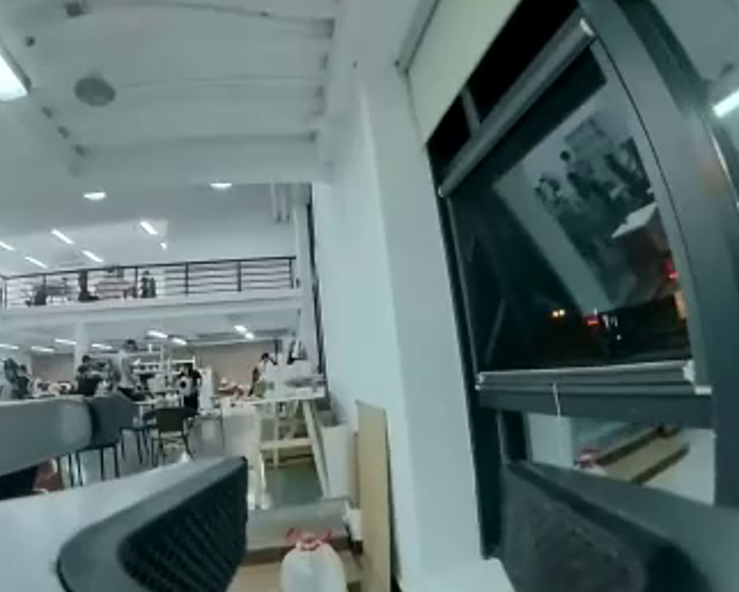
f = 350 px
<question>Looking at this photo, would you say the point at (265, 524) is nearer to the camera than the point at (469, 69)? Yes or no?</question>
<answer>No</answer>
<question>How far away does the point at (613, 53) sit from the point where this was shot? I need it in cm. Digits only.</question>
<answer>52.1</answer>
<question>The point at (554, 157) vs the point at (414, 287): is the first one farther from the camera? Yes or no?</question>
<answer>No</answer>
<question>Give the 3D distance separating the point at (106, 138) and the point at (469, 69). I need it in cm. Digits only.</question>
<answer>240.4</answer>
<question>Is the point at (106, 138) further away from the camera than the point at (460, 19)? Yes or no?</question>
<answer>Yes</answer>
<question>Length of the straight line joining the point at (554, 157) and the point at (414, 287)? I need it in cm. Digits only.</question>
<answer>65.4</answer>
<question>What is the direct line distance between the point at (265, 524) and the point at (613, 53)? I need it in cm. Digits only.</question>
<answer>262.6</answer>
